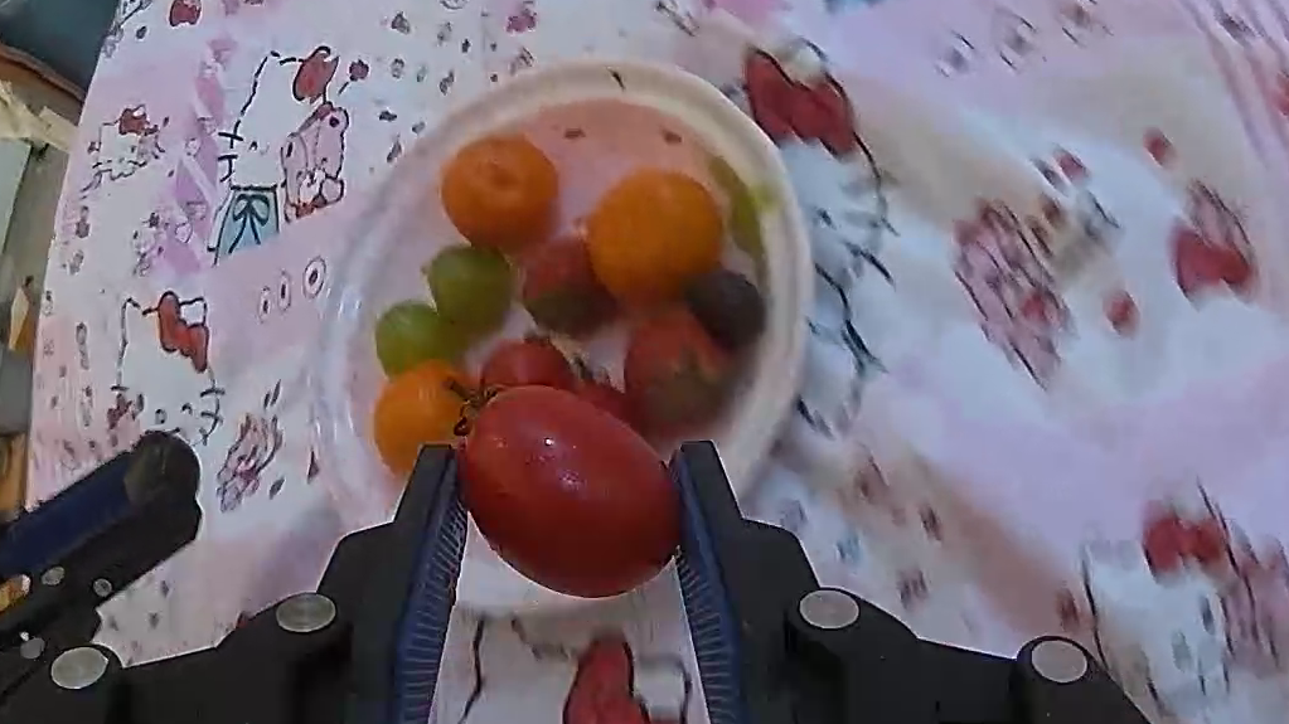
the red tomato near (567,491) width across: 3 centimeters
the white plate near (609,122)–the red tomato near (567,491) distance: 20 centimeters
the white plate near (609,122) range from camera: 29 centimeters
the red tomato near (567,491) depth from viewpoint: 10 centimeters
